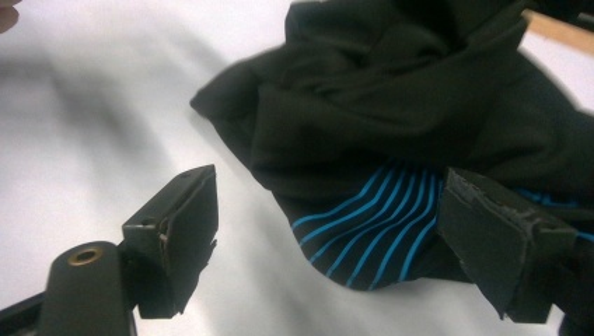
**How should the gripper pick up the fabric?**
Pinch a raised fold gently between the jaws and lift slowly.

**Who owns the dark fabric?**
Can't tell from the photo.

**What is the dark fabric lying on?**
A white surface.

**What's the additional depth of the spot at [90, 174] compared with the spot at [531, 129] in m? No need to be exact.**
0.07

